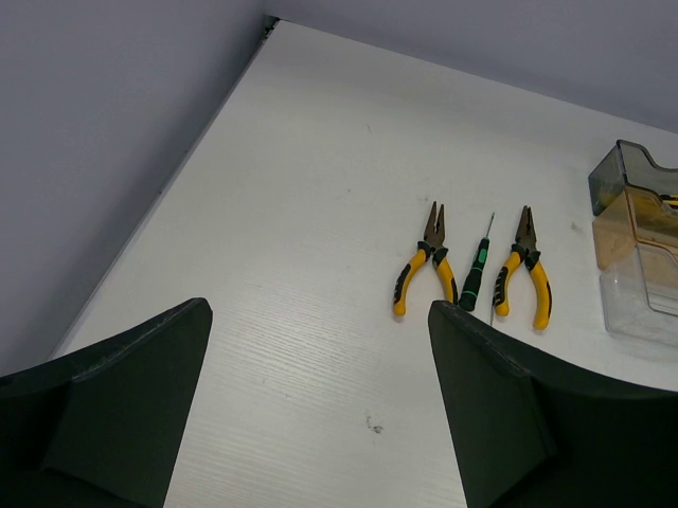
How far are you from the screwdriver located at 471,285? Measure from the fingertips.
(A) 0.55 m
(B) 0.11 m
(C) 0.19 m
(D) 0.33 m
D
